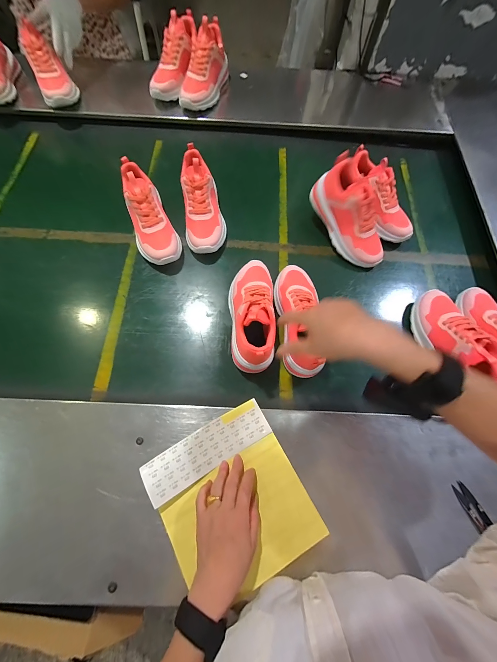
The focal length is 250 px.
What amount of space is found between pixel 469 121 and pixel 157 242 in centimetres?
89.9

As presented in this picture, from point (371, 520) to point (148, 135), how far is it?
142.8cm

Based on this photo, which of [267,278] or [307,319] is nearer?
[307,319]

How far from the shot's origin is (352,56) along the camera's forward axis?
75.1cm

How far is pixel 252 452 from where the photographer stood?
0.42m

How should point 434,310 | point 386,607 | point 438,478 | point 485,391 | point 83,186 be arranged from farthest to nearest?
point 83,186, point 434,310, point 438,478, point 485,391, point 386,607

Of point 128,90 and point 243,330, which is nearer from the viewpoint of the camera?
point 243,330

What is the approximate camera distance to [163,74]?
67.0 cm

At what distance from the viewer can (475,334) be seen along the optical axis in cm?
45.5

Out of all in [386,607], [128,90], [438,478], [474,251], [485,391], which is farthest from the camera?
[128,90]

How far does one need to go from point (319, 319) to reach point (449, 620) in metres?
0.28

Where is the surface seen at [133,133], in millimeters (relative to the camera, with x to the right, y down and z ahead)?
(-464, -796, 1022)

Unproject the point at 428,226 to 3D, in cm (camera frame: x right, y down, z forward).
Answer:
(45.6, -26.4, 64.2)

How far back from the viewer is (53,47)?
64.2cm

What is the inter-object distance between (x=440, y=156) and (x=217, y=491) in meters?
0.99

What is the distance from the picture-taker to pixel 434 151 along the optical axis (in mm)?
716

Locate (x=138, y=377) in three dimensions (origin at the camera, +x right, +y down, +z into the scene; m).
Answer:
(-0.208, 0.088, 0.479)

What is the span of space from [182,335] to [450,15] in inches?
41.92

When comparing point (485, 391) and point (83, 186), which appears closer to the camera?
point (485, 391)

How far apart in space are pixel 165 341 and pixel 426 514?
0.53m

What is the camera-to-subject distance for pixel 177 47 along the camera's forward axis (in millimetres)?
658

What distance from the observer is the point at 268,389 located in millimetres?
483

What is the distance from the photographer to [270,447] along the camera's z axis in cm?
41.9
